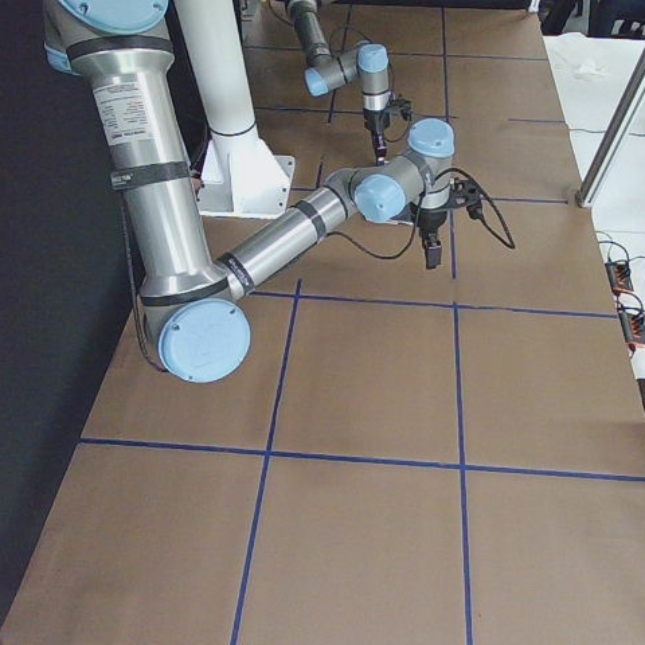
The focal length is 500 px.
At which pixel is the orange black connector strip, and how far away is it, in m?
(633, 325), 1.284 m
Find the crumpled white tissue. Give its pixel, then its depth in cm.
(589, 70), 203.6 cm
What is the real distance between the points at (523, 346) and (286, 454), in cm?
59.8
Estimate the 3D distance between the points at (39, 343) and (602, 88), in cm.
213.2
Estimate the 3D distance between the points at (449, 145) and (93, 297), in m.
0.923
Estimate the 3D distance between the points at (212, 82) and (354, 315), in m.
0.635
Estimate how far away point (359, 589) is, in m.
0.883
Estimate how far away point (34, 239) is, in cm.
96.4
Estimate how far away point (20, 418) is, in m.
0.984
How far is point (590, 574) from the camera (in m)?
0.896
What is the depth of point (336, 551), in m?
0.917
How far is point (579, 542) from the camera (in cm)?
92.5
